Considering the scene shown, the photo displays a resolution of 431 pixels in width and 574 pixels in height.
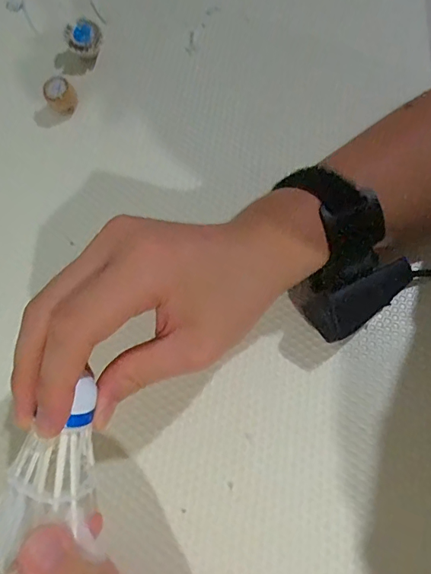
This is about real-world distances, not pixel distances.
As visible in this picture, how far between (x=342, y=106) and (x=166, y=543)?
60.1 cm

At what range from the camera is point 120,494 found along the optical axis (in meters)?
0.271

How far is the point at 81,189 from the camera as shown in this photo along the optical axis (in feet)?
1.168

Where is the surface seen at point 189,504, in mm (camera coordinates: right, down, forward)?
(-16, 130, 270)

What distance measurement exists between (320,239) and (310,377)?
9.5 centimetres

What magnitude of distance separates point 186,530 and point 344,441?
0.110 m

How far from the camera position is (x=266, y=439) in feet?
0.936

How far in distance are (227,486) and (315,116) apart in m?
0.572

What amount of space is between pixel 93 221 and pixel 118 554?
0.735 feet

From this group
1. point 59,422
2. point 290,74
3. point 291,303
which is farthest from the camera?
point 290,74

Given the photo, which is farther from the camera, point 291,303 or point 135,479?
point 291,303

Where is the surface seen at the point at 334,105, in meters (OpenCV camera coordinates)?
(0.171, -0.261, 0.648)

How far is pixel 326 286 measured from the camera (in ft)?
0.957

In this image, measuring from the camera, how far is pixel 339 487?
0.275 meters

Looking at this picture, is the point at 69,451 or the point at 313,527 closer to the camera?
the point at 69,451

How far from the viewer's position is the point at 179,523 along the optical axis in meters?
0.265

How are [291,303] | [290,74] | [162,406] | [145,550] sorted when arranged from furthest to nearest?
[290,74], [291,303], [162,406], [145,550]

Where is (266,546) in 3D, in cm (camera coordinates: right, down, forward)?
(3.0, 15.1, 26.2)

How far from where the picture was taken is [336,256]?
11.30 inches

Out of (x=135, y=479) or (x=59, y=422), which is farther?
(x=135, y=479)

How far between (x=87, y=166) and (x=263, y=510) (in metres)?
0.284

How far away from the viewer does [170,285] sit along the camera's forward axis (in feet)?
0.665

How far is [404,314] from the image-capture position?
31.6cm
